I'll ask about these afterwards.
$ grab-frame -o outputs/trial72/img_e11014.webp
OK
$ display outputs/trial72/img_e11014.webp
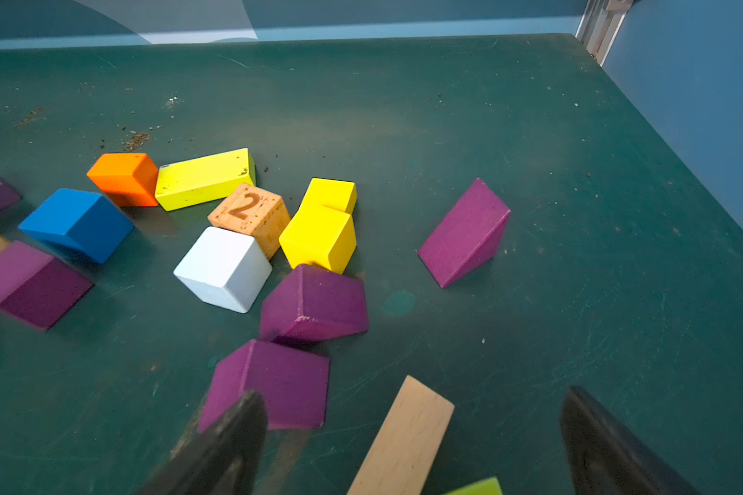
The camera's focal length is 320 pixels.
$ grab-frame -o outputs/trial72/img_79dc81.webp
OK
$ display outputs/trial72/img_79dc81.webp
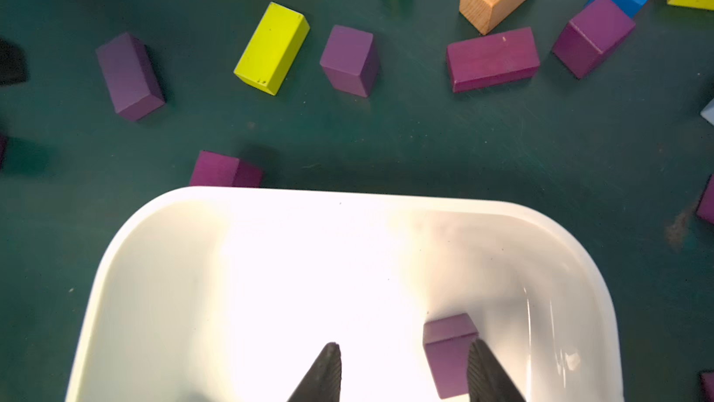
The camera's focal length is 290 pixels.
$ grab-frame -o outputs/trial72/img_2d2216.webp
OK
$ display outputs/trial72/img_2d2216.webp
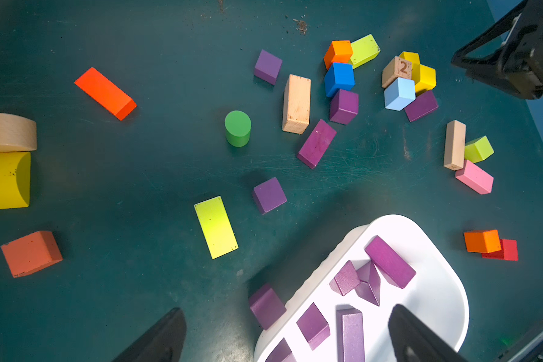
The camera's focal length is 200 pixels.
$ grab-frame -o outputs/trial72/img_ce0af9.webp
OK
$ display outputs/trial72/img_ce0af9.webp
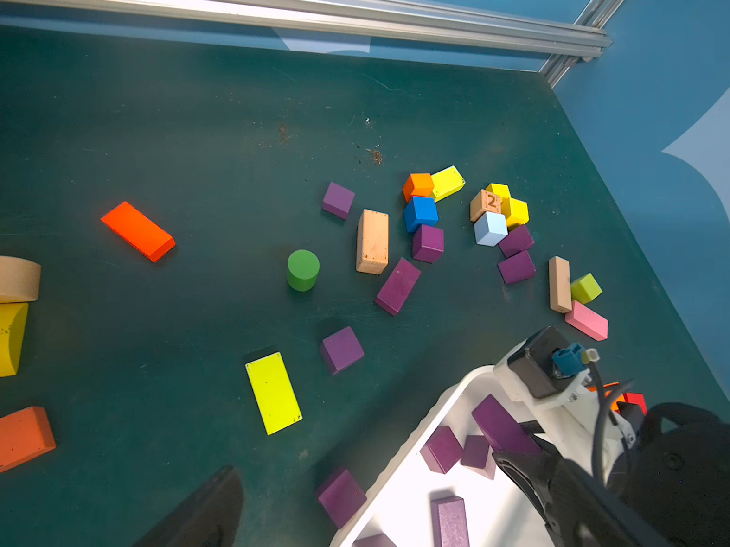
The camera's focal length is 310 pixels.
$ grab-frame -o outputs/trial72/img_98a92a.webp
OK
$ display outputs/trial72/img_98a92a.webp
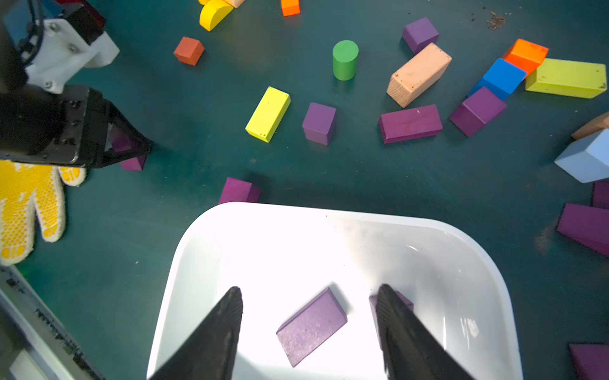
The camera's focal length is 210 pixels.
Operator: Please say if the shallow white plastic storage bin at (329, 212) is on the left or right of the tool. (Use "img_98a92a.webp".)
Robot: My answer: right.
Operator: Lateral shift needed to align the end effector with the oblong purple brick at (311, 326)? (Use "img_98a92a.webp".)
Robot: About 0.6 centimetres to the right.
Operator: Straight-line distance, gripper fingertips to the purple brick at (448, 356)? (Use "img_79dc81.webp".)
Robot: approx 7.5 centimetres
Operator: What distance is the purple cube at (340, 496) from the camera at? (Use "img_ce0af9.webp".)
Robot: 24.7 centimetres from the camera.
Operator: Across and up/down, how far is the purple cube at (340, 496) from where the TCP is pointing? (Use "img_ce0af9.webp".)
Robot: The move is 4.5 centimetres to the left and 15.9 centimetres down.
